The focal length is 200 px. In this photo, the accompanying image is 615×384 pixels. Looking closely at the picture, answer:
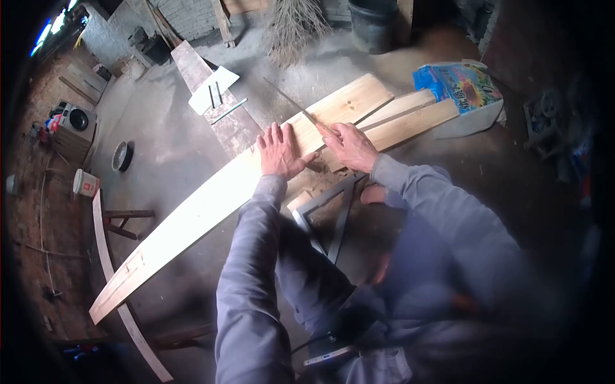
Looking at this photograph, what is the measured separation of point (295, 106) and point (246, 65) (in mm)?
609

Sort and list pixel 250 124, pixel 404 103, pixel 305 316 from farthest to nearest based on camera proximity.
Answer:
pixel 404 103, pixel 250 124, pixel 305 316

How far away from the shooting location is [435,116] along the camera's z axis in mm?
926

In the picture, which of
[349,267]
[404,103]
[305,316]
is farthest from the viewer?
[404,103]

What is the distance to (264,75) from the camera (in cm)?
119.4

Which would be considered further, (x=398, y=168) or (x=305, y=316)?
(x=305, y=316)

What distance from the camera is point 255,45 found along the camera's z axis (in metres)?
1.31

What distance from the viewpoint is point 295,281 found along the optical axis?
42.3 centimetres

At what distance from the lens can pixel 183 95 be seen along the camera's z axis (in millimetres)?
1418

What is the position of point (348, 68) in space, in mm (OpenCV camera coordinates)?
(268, -705, 1082)

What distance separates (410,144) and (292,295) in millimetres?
953

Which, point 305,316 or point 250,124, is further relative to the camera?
point 250,124

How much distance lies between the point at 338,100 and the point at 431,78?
947mm

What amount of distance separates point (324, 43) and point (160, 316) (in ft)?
7.83

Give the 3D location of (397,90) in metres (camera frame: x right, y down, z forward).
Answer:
(0.544, -0.537, 0.996)

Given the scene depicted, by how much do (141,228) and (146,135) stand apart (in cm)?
86.1

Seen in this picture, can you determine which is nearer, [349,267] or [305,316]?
[305,316]

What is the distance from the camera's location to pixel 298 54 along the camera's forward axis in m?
1.14

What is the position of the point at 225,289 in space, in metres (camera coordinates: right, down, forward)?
(-0.116, 0.158, 0.236)

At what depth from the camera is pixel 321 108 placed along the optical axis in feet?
1.76

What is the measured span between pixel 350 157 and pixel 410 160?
72.5cm

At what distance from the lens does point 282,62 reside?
116.2 centimetres

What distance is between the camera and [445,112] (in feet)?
3.02
